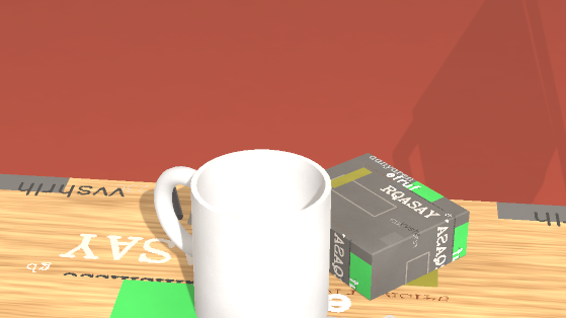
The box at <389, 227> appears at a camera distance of 691mm.
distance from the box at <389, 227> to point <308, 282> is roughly 72mm
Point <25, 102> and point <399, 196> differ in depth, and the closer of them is point <399, 196>.
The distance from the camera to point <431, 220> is 697mm.
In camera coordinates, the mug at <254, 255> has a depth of 621mm.
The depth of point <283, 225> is 615mm.
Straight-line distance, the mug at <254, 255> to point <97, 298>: 110mm.
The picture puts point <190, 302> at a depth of 681mm.
